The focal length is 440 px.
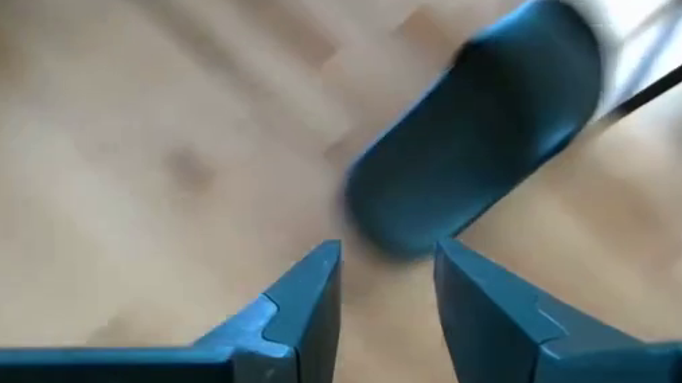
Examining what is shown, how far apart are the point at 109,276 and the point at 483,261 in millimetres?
253

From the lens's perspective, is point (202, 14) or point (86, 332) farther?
point (202, 14)

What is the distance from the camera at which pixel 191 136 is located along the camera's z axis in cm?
30.3

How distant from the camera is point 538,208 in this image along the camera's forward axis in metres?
0.326

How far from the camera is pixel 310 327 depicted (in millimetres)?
64

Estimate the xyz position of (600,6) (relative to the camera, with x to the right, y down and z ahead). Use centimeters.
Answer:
(24.1, -17.2, 39.2)

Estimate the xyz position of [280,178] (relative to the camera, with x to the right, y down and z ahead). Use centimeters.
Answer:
(-4.2, -0.9, 30.4)

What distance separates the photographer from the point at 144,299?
0.887 feet

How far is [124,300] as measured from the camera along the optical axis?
0.269 meters

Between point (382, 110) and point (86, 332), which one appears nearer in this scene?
point (86, 332)

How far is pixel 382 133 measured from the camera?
0.325 meters

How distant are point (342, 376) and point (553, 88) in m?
0.257

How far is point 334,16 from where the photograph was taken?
0.348 metres

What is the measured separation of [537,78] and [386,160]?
133mm

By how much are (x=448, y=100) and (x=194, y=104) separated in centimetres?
18.6

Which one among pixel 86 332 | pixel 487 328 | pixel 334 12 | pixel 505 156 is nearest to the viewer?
pixel 487 328

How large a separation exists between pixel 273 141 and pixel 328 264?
0.764 feet

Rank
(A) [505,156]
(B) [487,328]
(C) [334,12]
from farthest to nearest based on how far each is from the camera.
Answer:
(C) [334,12], (A) [505,156], (B) [487,328]

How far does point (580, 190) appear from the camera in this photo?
336mm

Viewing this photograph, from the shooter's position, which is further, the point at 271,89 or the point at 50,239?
the point at 271,89

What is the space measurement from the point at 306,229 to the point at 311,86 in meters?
0.109

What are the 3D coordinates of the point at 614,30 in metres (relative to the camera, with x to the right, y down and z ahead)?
(0.249, -0.147, 0.386)

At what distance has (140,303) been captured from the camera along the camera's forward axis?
270 mm
